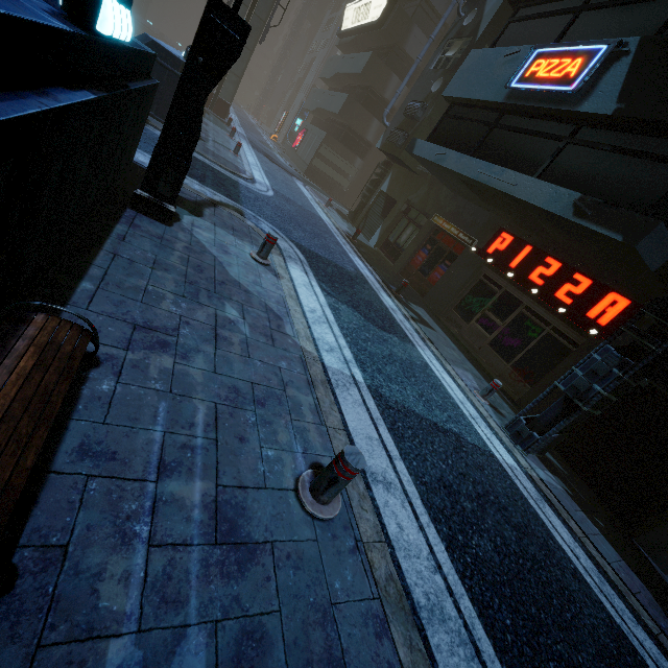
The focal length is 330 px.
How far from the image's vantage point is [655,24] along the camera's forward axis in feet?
22.6

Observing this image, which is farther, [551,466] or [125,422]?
[551,466]

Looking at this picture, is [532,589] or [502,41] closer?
[532,589]

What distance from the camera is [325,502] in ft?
9.47

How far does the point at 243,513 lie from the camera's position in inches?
99.0

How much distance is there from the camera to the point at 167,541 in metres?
2.09

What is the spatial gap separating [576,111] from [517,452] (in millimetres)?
7464

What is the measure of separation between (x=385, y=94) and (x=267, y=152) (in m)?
10.3

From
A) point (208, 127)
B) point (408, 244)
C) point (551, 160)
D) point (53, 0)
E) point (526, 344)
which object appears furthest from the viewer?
point (208, 127)

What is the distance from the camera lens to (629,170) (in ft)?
21.0

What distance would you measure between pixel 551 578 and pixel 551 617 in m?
0.64

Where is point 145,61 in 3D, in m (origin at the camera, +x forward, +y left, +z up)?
(4.95, 2.79, 4.04)

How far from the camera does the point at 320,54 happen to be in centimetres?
4675

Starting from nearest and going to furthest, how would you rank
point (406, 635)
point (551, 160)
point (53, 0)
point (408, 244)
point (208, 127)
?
point (406, 635)
point (53, 0)
point (551, 160)
point (408, 244)
point (208, 127)

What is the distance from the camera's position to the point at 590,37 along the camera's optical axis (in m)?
8.02

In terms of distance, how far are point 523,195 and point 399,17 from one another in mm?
24198

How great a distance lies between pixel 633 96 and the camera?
644 centimetres

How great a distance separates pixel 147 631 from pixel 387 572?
1.85 m

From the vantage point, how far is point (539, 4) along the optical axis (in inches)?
382

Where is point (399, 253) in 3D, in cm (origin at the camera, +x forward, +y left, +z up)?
(1623, -317, 393)

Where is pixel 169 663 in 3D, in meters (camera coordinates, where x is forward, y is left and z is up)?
(1.69, 0.83, -1.67)

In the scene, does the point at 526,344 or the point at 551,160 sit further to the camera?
the point at 526,344

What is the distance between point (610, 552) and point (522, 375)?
496 cm
